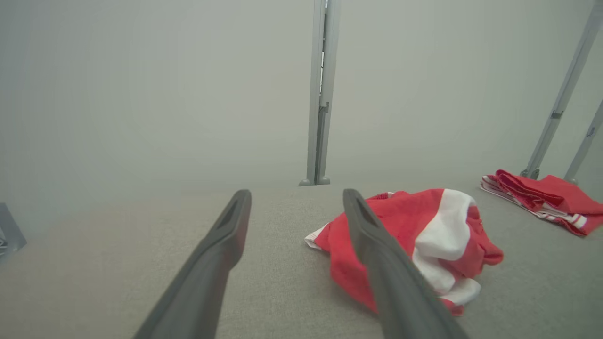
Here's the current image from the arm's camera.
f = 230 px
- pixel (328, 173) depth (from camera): 0.84 metres
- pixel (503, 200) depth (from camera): 0.44 metres
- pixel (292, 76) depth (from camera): 0.67 metres
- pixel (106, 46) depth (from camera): 0.55 metres
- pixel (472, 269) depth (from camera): 0.20 metres
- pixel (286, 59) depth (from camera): 0.65 metres
